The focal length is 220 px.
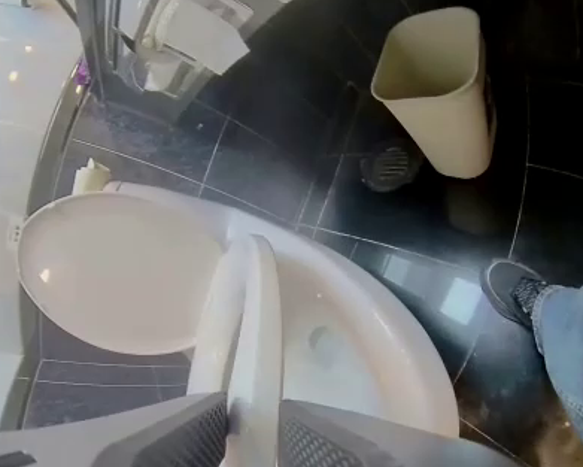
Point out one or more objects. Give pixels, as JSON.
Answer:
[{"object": "waste bin", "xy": [437, 90]}, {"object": "toilet seat", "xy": [248, 330]}, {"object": "bowl", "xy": [372, 330]}]

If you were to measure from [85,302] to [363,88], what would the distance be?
3.856 ft

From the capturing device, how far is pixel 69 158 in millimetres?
428

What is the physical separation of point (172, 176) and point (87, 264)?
1.176 ft

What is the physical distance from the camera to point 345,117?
91.9cm

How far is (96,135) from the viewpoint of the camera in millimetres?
464

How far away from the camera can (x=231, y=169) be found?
0.729 m

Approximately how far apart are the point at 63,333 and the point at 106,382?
0.714 feet

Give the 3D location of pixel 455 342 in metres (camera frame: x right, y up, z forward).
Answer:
(0.385, -0.224, 0.430)

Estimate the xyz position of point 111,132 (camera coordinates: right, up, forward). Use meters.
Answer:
(-0.464, 0.301, 0.488)

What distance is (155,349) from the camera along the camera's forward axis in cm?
40.9

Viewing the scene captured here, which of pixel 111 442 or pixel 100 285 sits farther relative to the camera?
pixel 100 285

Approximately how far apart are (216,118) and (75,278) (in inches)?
23.31

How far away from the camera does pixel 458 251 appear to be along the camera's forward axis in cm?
50.3

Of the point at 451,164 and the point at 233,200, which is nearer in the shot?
the point at 451,164

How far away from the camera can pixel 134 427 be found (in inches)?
1.74

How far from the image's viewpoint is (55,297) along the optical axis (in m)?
0.308

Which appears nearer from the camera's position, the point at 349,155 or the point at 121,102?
the point at 121,102
